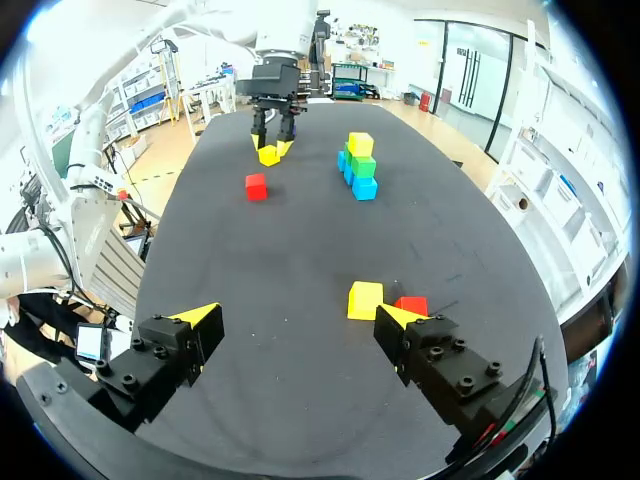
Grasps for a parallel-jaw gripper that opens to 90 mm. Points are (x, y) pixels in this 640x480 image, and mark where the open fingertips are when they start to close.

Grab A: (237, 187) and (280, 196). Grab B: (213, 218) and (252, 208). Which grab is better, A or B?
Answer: A

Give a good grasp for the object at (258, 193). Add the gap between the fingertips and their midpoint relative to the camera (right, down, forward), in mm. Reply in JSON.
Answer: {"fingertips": [[242, 193], [272, 188]], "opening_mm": 50, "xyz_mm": [-81, -68, 334]}

